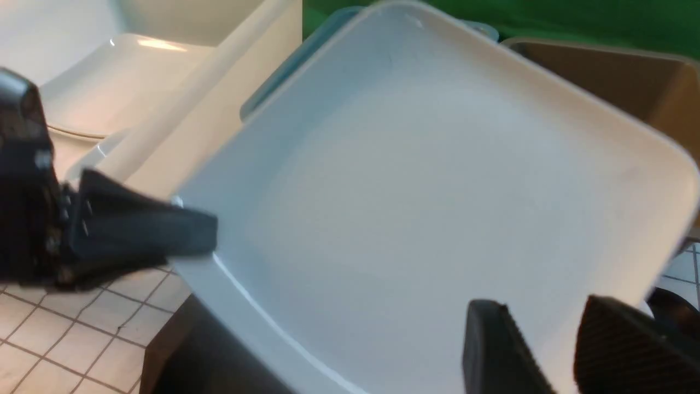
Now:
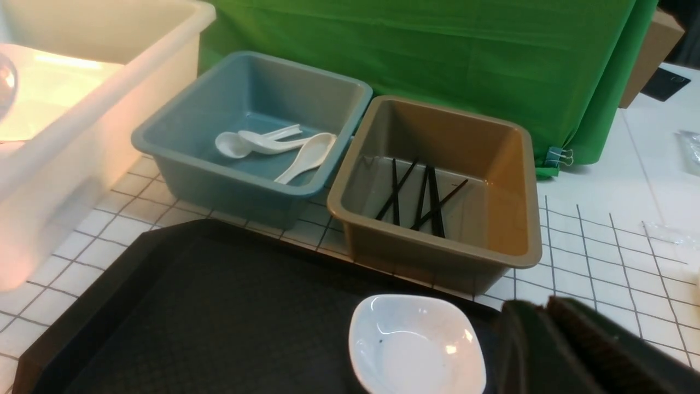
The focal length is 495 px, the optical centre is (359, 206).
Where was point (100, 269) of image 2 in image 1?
hidden
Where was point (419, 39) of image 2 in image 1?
out of view
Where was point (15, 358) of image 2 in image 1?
[143, 347]
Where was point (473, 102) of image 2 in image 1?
[627, 33]
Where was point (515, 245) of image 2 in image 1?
out of view
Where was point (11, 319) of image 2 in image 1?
[138, 307]
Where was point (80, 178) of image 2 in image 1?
[193, 159]
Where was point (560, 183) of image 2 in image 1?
out of view
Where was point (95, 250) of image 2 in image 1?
hidden
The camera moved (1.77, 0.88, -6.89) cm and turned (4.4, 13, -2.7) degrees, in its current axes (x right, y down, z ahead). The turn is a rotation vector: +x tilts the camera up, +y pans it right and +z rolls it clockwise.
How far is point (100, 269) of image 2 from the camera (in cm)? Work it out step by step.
Same point in image 1: hidden, so can't triangulate
Depth by eye ≈ 53.3 cm
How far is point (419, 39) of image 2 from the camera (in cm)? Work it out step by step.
Same point in image 1: out of view, so can't triangulate
Depth by eye ≈ 73.2 cm
